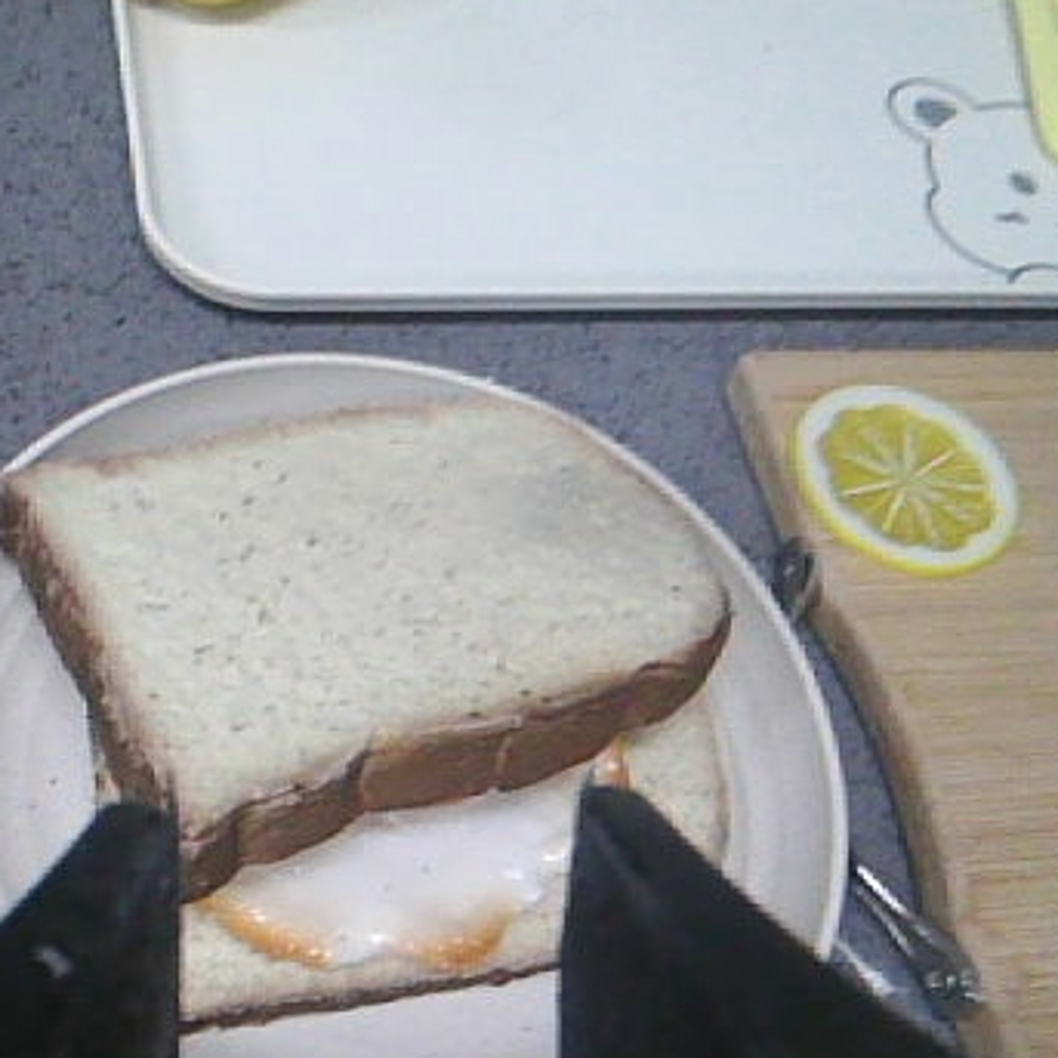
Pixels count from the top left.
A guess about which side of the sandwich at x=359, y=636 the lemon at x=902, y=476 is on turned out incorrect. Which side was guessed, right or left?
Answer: Left
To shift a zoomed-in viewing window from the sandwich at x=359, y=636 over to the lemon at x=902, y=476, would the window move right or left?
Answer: Right
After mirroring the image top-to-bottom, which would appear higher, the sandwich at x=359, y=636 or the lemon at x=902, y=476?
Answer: The sandwich
